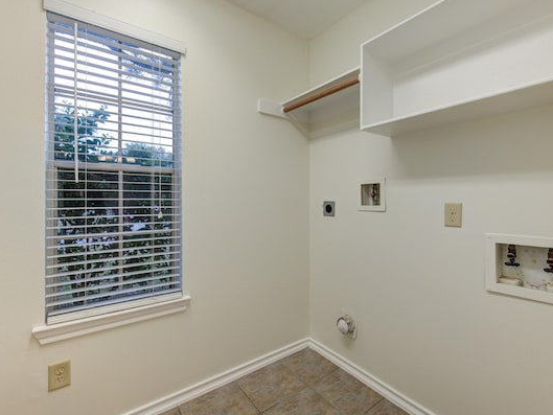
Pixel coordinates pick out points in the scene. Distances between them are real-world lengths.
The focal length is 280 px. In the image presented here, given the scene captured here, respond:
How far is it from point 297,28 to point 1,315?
2.36m

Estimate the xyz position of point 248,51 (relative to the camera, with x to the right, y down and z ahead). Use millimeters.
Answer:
(-185, -1052, 1893)

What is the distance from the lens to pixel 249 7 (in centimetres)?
185

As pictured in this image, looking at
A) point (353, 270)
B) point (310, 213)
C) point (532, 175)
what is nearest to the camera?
point (532, 175)

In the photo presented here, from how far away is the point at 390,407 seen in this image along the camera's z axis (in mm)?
1586

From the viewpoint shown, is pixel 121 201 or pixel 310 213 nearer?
pixel 121 201

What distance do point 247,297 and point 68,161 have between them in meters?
1.27

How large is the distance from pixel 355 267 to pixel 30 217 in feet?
5.76

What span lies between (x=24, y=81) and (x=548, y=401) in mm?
2551

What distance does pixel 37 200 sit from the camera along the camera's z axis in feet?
4.25

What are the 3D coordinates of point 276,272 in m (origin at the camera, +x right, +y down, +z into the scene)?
(0.01, 0.47, 2.06)

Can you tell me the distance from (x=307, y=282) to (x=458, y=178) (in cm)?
136

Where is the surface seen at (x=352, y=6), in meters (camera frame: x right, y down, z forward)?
(0.51, -1.32, 1.81)

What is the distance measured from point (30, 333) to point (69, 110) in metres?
1.02

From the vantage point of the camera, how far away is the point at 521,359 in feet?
3.77

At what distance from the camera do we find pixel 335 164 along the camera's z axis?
6.61ft

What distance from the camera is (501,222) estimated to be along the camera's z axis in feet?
3.91

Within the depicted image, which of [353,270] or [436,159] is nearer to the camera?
[436,159]

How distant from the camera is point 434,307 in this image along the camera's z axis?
1.45m

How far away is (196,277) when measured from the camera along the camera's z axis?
1707 millimetres

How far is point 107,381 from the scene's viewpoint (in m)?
1.46

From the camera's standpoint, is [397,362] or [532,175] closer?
[532,175]

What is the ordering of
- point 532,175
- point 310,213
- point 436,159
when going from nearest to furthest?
point 532,175 → point 436,159 → point 310,213
